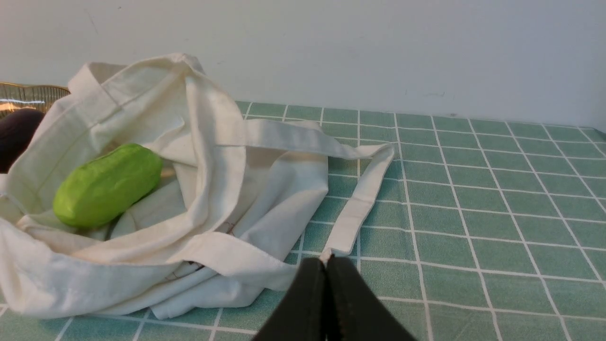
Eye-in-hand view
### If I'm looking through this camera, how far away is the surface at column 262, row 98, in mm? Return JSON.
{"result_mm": 579}

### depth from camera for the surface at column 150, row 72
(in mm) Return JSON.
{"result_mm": 350}

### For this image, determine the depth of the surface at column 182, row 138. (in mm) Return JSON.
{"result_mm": 364}

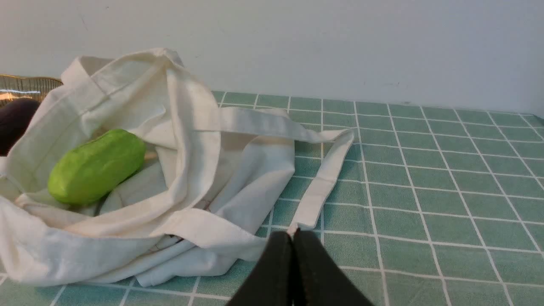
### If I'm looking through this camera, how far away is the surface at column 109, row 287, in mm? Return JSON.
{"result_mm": 289}

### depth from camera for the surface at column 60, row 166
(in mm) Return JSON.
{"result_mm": 311}

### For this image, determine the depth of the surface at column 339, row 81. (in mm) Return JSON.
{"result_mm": 563}

